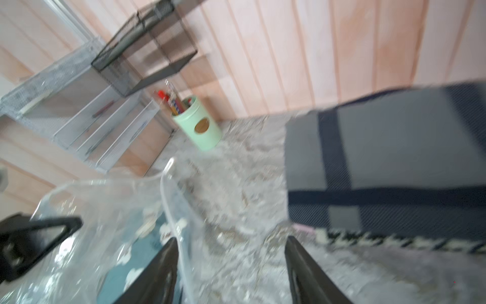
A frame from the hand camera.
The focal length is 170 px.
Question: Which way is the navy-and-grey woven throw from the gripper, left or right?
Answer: right

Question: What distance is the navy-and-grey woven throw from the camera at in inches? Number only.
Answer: 9.3

